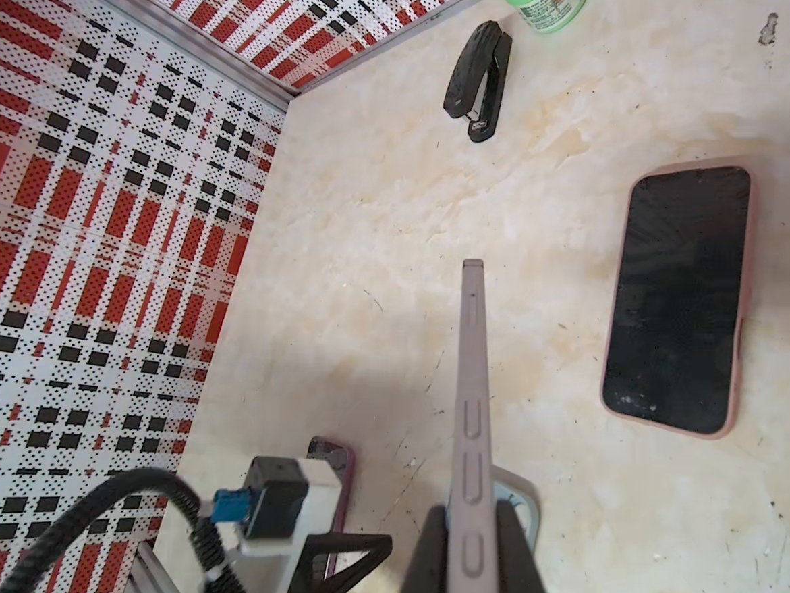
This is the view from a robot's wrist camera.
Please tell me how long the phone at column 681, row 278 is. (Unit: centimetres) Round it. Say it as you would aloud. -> Fifteen centimetres.
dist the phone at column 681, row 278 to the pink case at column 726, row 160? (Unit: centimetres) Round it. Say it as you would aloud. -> Eight centimetres.
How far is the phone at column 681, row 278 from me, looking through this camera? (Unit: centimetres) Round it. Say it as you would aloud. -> Twenty-seven centimetres.
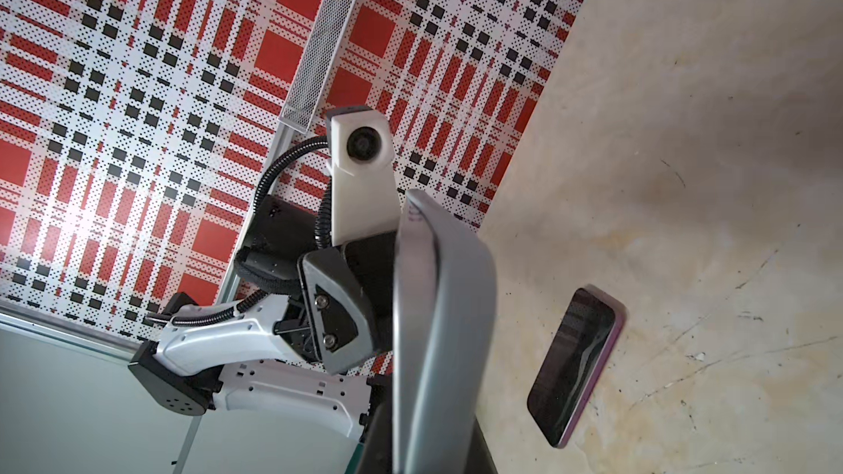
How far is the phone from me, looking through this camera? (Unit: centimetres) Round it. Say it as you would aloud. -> Thirty-nine centimetres.
